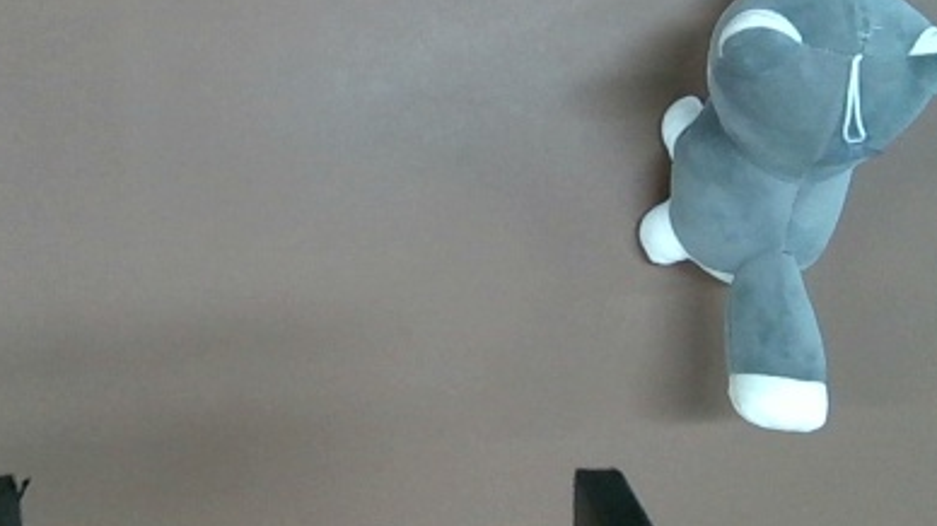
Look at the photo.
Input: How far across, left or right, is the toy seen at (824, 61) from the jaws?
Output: right: 0.254 m
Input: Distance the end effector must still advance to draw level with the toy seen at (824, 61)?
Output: roughly 0.325 m
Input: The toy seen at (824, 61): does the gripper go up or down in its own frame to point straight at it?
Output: up
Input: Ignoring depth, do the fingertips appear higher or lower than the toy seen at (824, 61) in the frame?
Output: lower
